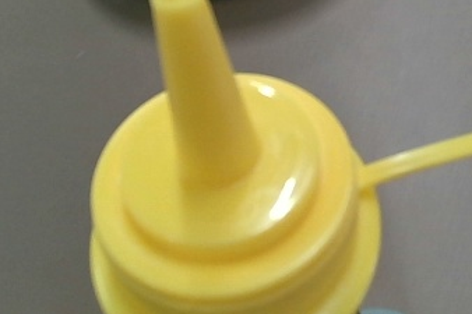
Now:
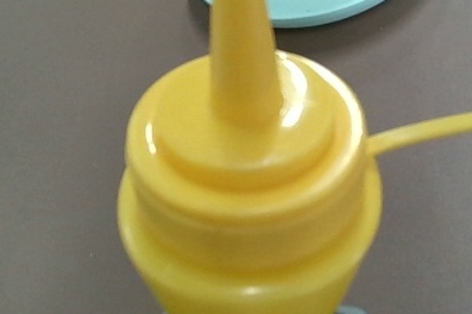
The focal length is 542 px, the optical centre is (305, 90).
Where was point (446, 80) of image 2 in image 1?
[416, 51]
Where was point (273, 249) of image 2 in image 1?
moved
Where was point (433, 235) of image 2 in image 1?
[427, 250]
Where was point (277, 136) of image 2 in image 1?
moved
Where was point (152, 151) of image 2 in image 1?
moved
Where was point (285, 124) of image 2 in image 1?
moved
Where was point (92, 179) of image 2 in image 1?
out of view
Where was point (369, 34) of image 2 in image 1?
out of view
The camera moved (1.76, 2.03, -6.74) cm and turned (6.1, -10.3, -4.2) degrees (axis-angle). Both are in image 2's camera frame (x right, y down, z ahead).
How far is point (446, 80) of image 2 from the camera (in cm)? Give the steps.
Same point in image 1: (416, 51)
Lens distortion: small
With the camera's turn undone = (416, 51) rotated by (-6.1, 10.3, 4.2) degrees = (523, 121)
Parallax in x = 523 - 446 = 77 px
Pixels from centre = 523 - 305 = 218 px
Depth = (focal length × move right - pixels from centre × move ahead) / parallax = (542 × 1.76 - 218 × (-6.74)) / 77 = (953.92 - (-1469.32)) / 77 = 2423.24 / 77 = 31.5 cm
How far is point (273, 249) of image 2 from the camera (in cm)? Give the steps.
Same point in image 1: it moved, so can't triangulate
Depth by eye ≈ 9.3 cm
